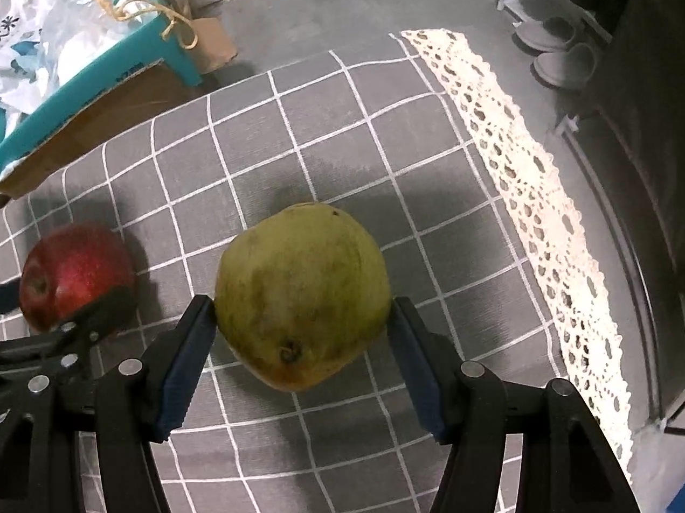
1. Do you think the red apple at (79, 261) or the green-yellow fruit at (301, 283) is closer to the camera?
the green-yellow fruit
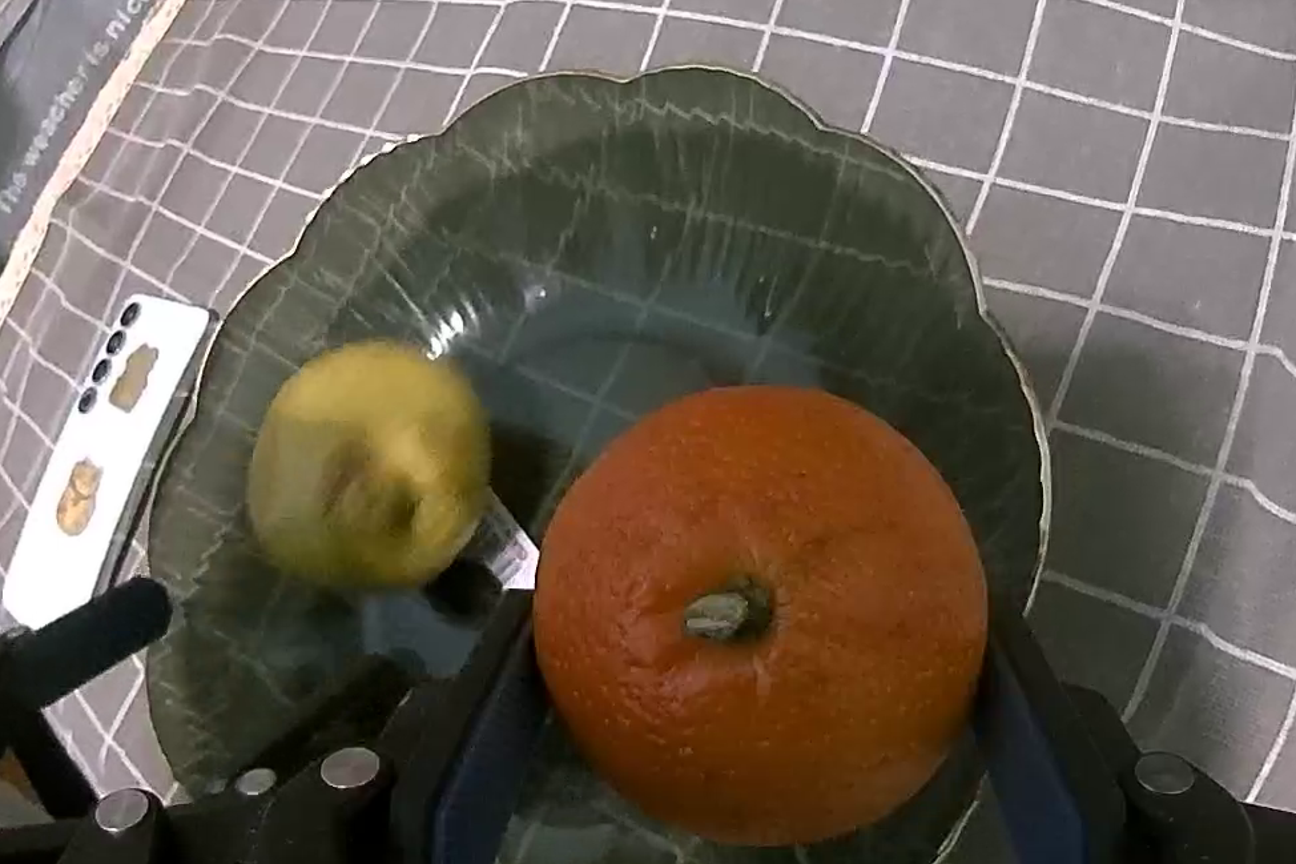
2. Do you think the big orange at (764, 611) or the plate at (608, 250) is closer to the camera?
the big orange
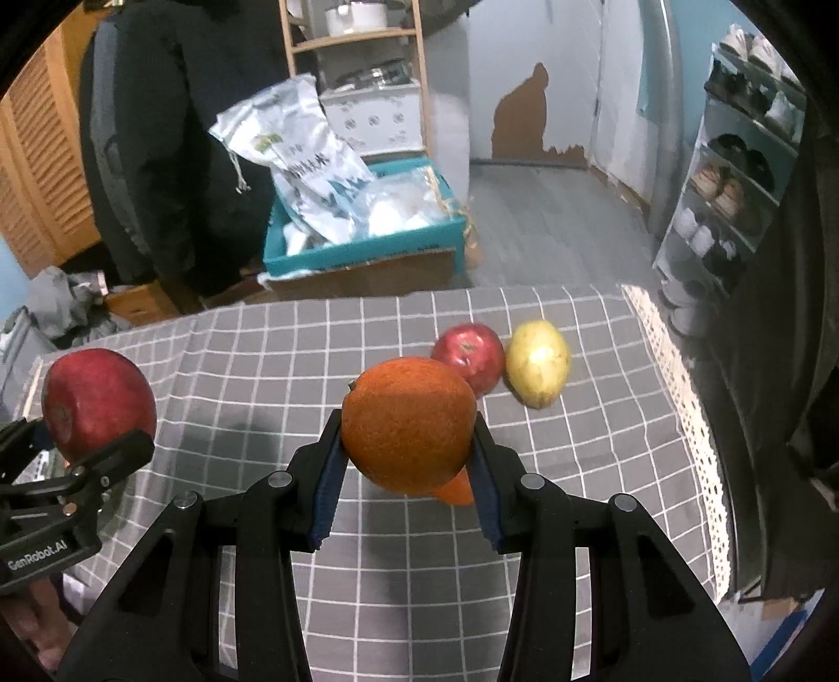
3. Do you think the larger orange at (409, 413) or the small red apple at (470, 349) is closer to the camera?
the larger orange
